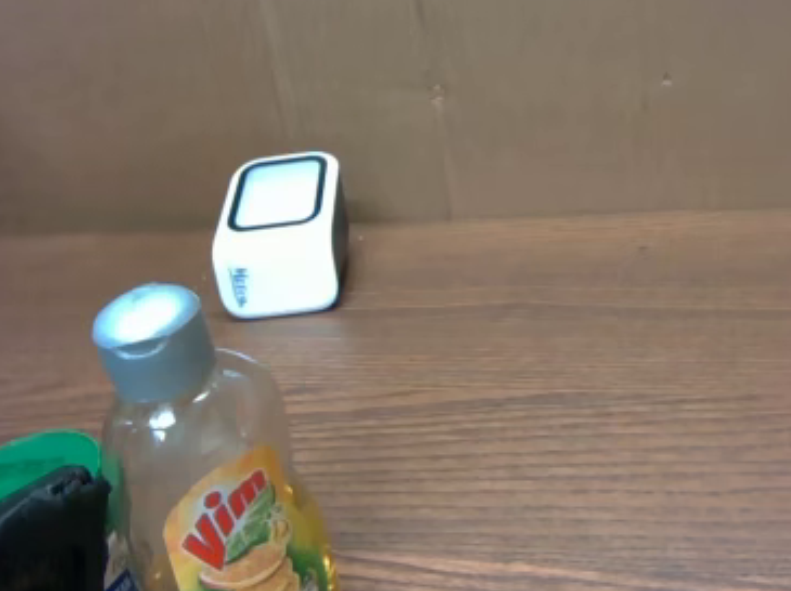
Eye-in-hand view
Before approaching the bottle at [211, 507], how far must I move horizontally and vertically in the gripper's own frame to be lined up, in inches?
Move the gripper 3.3 inches to the left and 3.7 inches down.
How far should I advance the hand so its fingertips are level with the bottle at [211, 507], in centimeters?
About 9.4 centimeters along the axis.
